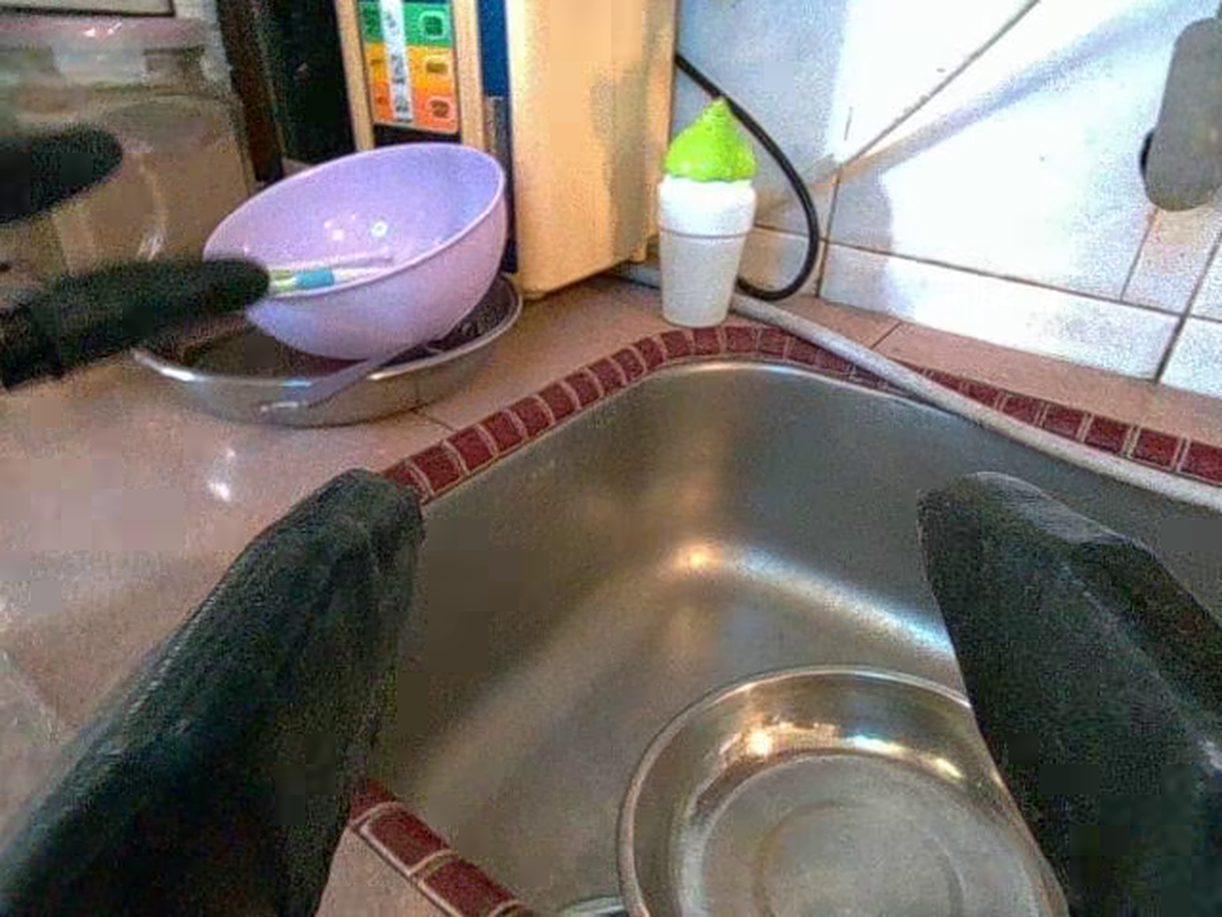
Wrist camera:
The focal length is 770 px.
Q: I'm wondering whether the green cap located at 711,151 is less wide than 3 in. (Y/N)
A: Y
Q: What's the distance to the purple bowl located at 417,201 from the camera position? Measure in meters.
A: 0.403 m
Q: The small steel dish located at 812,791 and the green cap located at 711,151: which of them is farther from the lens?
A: the green cap
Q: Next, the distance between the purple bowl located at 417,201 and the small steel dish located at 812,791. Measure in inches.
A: 13.4 in
